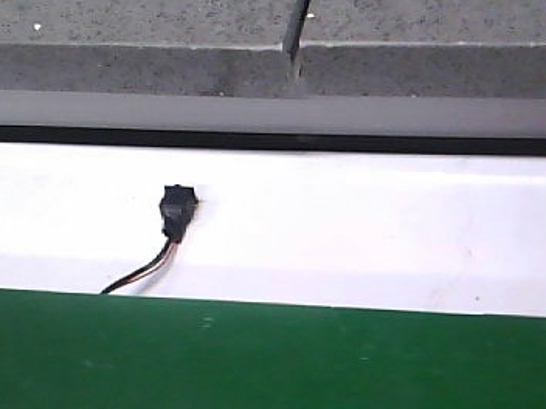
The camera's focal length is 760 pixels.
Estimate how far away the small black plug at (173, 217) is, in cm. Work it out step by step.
True size ≈ 3.7 cm
Opposite edges: (167, 236), (184, 186)
Size in the image = √((184 - 167)² + (236 - 186)²) = 53 px
Distance = focal length · true size / size in the image = 760 · 3.7 / 53 = 53.1 cm
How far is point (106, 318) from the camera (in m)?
0.384
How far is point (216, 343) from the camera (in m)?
0.368
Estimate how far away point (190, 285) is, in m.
0.479
